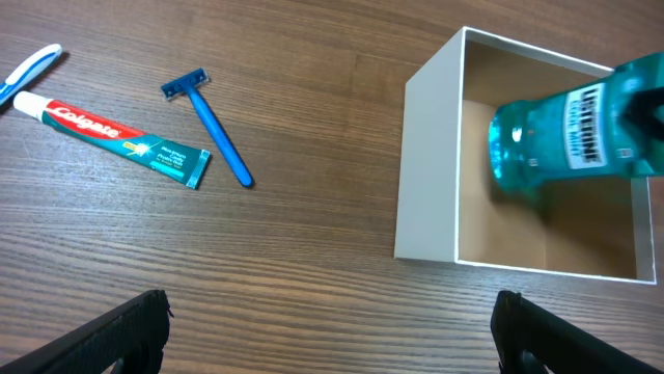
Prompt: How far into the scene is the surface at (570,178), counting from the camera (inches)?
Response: 10.0 in

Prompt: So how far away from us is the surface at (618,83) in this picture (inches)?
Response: 8.3 in

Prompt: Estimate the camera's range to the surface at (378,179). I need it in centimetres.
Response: 33.5 cm

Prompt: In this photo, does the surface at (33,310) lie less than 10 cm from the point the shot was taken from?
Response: Nope

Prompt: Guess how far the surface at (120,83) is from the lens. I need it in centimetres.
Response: 29.2 cm

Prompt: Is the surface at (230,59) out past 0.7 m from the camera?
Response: Nope

